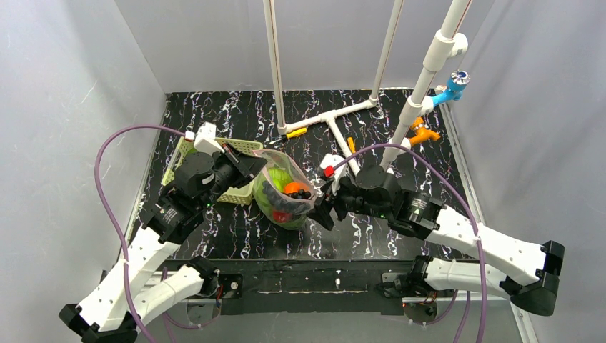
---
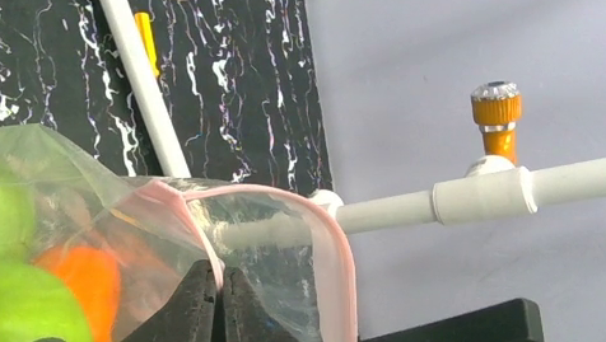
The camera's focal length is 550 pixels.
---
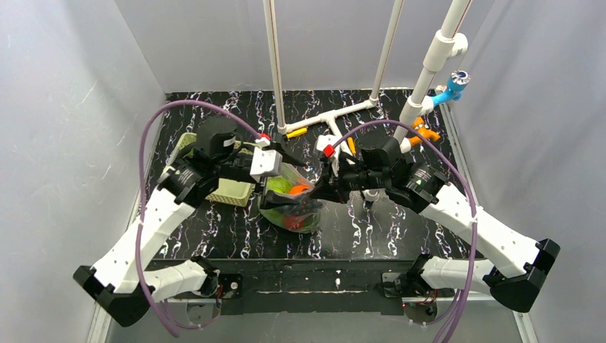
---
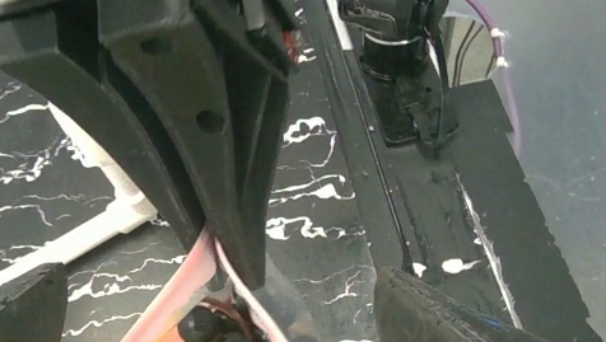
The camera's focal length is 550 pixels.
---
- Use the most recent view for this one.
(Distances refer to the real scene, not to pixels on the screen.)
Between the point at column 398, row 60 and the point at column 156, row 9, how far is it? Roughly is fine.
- 452 millimetres.
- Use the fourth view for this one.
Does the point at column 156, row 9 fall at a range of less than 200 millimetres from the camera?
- Yes.
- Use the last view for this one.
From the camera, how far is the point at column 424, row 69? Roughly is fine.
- 569 millimetres.
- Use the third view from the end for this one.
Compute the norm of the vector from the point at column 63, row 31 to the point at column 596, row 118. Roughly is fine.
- 630 millimetres.
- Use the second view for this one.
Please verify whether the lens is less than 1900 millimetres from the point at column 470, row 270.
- Yes.
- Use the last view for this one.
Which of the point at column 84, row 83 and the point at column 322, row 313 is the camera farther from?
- The point at column 322, row 313.
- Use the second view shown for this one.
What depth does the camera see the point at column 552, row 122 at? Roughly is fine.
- 761 millimetres.
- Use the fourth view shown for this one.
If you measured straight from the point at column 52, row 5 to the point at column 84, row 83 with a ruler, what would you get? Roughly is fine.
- 20 millimetres.
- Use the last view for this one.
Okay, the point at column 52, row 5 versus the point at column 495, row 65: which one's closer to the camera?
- The point at column 52, row 5.
